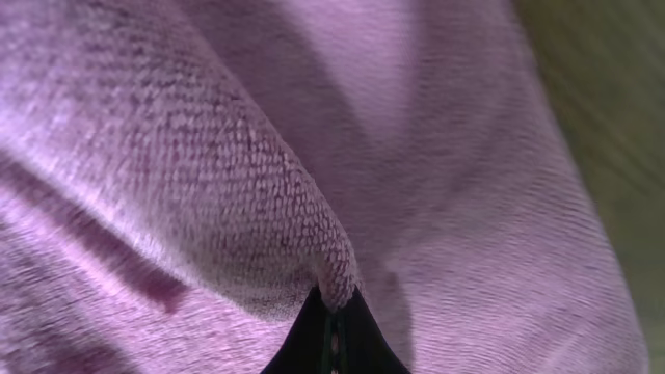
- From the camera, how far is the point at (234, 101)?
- Estimated at 8.5 cm.
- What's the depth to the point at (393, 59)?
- Roughly 9.7 cm from the viewpoint.
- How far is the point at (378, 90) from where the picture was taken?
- Roughly 9.9 cm from the viewpoint.
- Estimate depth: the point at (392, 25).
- It's roughly 9.3 cm from the lens.
